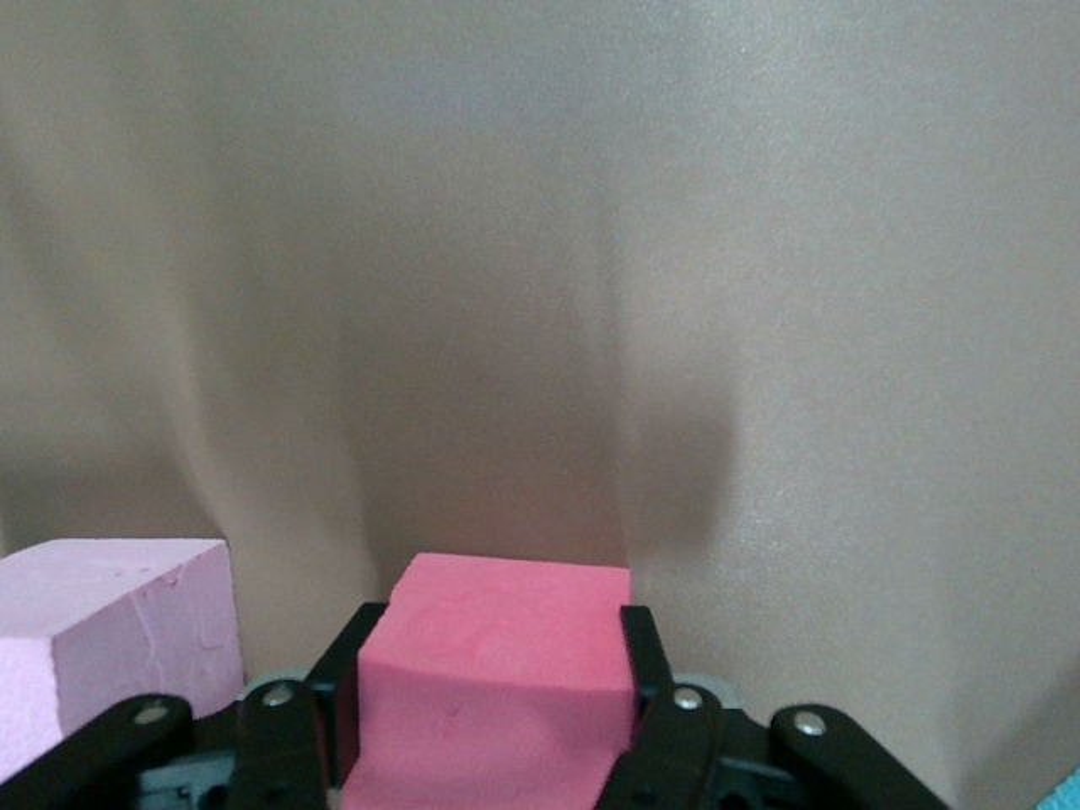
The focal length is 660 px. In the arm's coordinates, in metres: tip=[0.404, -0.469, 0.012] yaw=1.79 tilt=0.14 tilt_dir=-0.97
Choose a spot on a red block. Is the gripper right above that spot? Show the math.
Red block: pixel (490, 667)
Going straight down, the gripper lands at: (504, 659)
Error right in the picture ≈ 0.005 m (as if seen from straight overhead; perspective puts the point's pixel left of the landing spot)
Error up in the picture ≈ 0.016 m
Picture right, in the arm's axes = (cos(yaw), sin(yaw)) = (cos(1.79), sin(1.79)) = (-0.217, 0.976)
Picture up, in the arm's axes = (-sin(yaw), cos(yaw)) = (-0.976, -0.217)
Move = error right * picture right + error up * picture up = 0.005 * (-0.217, 0.976) + 0.016 * (-0.976, -0.217) = (-0.017, 0.001) m
Goal = tip + move = (0.404, -0.469) + (-0.017, 0.001) = (0.387, -0.468) m
Length of the move = sqrt((-0.017)^2 + 0.001^2) = 0.017 m
Lined up (within 0.02 m)? 0.017 < 0.02, so yes
